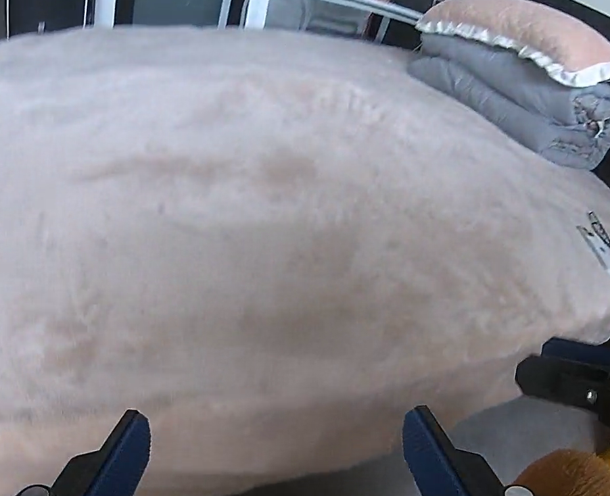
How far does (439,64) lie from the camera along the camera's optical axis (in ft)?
4.123

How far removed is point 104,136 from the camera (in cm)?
52.9

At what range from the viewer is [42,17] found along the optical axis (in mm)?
1502

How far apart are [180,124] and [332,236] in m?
0.322

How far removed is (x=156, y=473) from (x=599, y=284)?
0.722m

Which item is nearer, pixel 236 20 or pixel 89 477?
pixel 89 477

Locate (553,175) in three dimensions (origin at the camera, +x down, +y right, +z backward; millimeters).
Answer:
(-216, 656, -923)

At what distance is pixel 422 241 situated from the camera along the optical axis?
0.498 meters

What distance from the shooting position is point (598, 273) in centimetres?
60.7

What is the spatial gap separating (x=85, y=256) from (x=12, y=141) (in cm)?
32.3

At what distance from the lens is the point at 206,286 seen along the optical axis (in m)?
0.352

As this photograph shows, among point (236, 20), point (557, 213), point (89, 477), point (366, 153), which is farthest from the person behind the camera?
point (236, 20)

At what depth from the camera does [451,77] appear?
3.949ft

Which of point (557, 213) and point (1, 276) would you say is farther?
point (557, 213)

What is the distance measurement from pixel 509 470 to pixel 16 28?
8.611 feet

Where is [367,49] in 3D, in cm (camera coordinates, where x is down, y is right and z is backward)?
(-82.8, 26.1, -152.5)

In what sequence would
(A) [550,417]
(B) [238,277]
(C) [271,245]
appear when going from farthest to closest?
(A) [550,417] > (C) [271,245] > (B) [238,277]

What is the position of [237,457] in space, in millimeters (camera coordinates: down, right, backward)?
(170, -54, -297)

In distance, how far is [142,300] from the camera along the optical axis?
0.322 metres

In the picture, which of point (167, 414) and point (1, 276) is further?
point (1, 276)

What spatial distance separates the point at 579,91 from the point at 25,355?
1.240 metres

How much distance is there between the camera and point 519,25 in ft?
3.027

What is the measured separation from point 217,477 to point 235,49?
105.2cm
